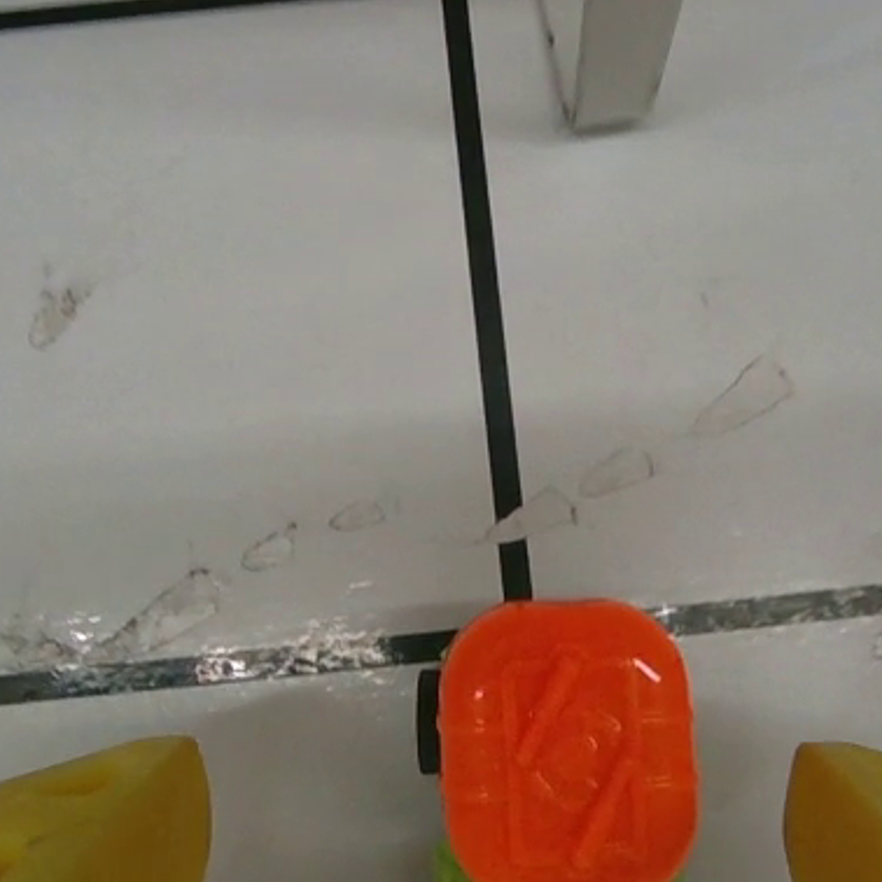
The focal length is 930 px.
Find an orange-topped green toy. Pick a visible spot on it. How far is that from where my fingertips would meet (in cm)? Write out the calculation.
Where the fingertips would meet: pixel (497, 784), depth ≈ 9.4 cm
Orange-topped green toy: pixel (558, 722), depth ≈ 8.8 cm
Ahead = object depth - fingertip depth = 8.8 - 9.4 = -0.6 cm
Right of the fingertips ≈ 0.6 cm
Down from the fingertips ≈ -0.8 cm
Straight-line distance = sqrt(ahead^2 + right^2 + down^2) = sqrt((-0.6)^2 + 0.6^2 + (-0.8)^2) = 1.2 cm
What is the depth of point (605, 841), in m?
0.087
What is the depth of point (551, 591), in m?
0.125
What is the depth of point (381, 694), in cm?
12.3
